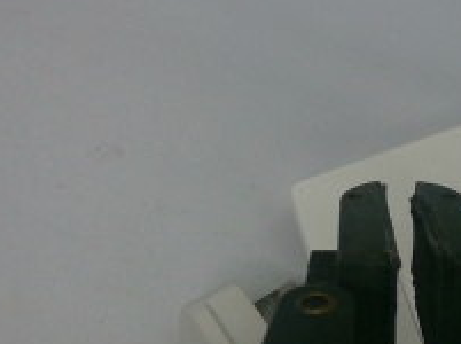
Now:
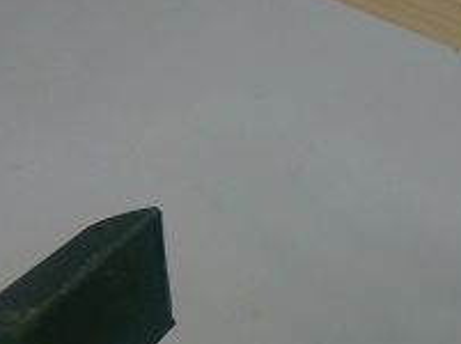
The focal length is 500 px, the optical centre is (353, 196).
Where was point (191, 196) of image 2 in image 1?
[14, 23]
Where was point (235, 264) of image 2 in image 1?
[81, 98]
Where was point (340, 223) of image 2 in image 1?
[204, 27]
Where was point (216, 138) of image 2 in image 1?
out of view
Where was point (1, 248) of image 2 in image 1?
out of view
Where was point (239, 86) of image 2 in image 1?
out of view
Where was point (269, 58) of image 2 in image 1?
out of view
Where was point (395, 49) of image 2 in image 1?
out of view
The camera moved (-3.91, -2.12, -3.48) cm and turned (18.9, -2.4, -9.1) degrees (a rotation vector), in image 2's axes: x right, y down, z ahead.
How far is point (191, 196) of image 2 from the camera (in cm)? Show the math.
Same point in image 1: (14, 23)
Lens distortion: small
Without the rotation = (14, 23) rotated by (-18.9, 2.4, 9.1) degrees = (82, 152)
Parallax in x = 82 - 191 = -109 px
Pixels from centre = 82 - 353 = -271 px
Depth = (focal length * move right - pixels from centre * move ahead) / parallax = (500 * (-3.91) - (-271) * (-3.48)) / (-109) = (-1955 - 943.08) / (-109) = -2898.08 / (-109) = 26.6 cm
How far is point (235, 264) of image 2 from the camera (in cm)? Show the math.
Same point in image 1: (81, 98)
Lens distortion: small
Without the rotation = (81, 98) rotated by (-18.9, 2.4, 9.1) degrees = (118, 226)
Parallax in x = 118 - 235 = -117 px
Pixels from centre = 118 - 353 = -235 px
Depth = (focal length * move right - pixels from centre * move ahead) / parallax = (500 * (-3.91) - (-235) * (-3.48)) / (-117) = (-1955 - 817.8) / (-117) = -2772.8 / (-117) = 23.7 cm
